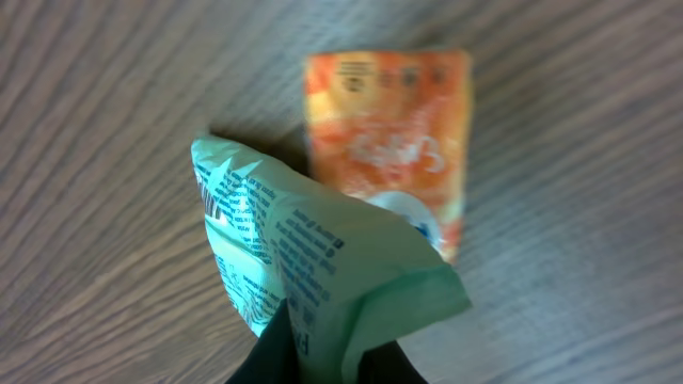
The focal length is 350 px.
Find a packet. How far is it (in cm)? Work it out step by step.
Pixel: (387, 97)
Edge pixels: (311, 158), (465, 156)
Apparent size = √((465 − 311)² + (158 − 156)²) = 154 px
Physical size ≈ 5.5 cm
Depth = focal length × physical size ÷ apparent size = 350 × 5.5 ÷ 154 = 12.5 cm
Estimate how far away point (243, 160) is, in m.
0.124
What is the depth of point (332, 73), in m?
0.119
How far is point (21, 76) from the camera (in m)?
0.154
